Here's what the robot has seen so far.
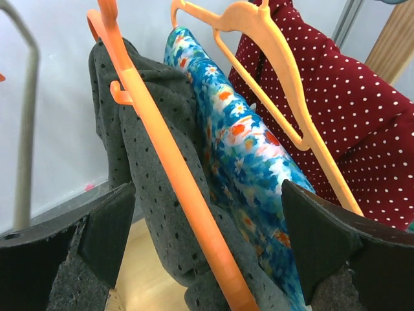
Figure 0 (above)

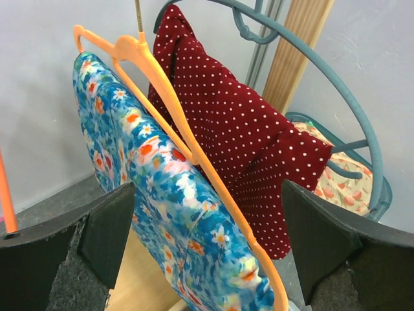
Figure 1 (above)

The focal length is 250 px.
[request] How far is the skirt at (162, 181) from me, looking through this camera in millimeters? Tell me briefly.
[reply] It's about 266 millimeters away.
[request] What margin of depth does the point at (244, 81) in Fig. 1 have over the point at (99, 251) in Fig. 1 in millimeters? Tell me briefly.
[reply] Close to 764 millimeters.
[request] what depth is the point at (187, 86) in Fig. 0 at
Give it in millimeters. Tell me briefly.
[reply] Estimated at 322 millimeters.
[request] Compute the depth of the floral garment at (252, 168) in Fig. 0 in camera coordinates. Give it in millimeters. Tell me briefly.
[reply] Depth: 246 millimeters.
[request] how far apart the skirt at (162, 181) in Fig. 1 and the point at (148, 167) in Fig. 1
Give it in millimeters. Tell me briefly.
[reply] ~24 millimeters
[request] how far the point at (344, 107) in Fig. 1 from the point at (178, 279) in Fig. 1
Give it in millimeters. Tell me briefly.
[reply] Just about 594 millimeters.
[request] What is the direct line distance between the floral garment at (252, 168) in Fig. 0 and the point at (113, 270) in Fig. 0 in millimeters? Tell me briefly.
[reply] About 161 millimeters apart.
